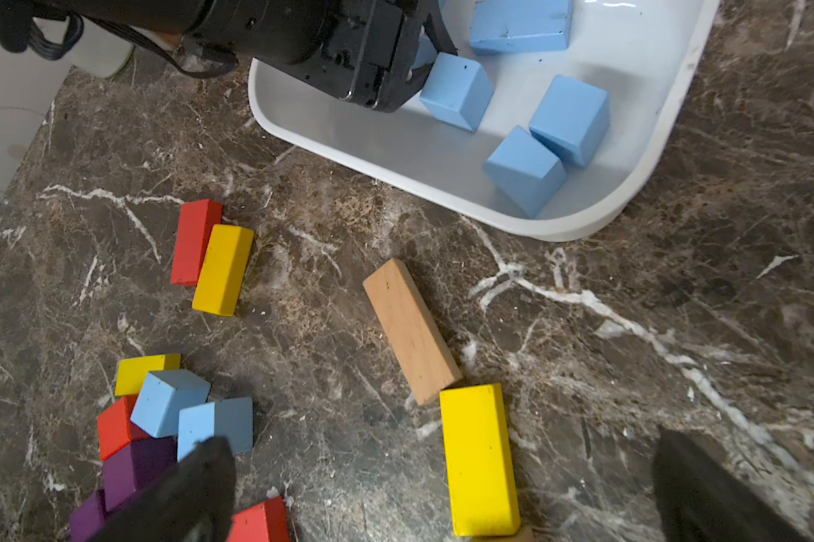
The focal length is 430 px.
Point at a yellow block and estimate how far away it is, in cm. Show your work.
Pixel: (484, 509)
Edges: (447, 466), (510, 458)
Size in the image = √((510 − 447)² + (466 − 458)²) = 64 px
Real size ≈ 3.2 cm
Depth = focal length × real size / size in the image = 430 × 3.2 / 64 = 21.5 cm
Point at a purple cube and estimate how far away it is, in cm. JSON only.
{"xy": [144, 458], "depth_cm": 27.9}
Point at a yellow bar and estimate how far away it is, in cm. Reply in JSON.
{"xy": [132, 368], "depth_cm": 31.7}
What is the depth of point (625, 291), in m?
0.215
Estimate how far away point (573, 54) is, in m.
0.256
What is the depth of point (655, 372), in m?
0.201
